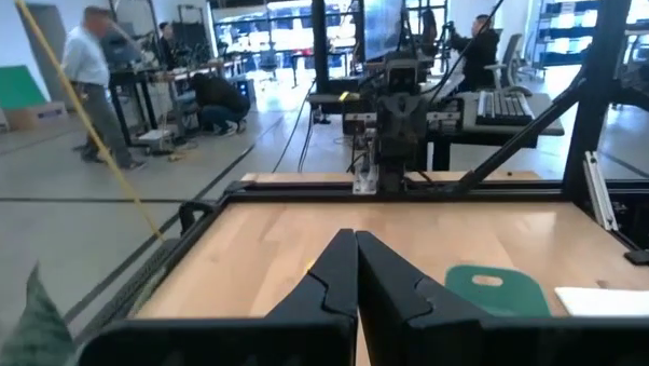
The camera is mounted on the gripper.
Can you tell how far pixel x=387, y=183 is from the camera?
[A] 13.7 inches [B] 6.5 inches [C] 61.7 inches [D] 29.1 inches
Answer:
[D]
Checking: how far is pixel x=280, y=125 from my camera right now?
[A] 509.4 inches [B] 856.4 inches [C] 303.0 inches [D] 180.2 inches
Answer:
[D]
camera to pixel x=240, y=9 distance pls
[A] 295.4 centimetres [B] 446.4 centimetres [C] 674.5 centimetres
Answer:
[B]
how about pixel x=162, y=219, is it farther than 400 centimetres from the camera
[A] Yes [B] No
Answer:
[B]
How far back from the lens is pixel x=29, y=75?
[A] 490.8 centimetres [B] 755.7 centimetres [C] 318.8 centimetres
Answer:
[A]
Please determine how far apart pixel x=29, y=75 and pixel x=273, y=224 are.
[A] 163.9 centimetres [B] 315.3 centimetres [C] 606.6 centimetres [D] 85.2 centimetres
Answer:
[C]
